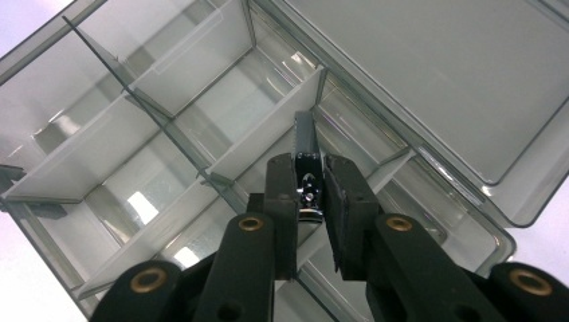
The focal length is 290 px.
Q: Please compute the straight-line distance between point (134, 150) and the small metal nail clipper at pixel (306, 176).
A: 104 mm or so.
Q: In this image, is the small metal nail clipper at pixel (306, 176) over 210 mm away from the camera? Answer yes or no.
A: No.
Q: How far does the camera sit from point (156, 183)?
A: Its depth is about 152 mm.
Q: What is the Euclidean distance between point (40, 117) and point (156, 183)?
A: It comes to 71 mm.
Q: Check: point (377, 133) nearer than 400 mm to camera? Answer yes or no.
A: Yes.
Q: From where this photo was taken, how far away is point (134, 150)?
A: 153 mm.
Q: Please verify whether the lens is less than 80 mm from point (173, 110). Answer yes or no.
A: No.
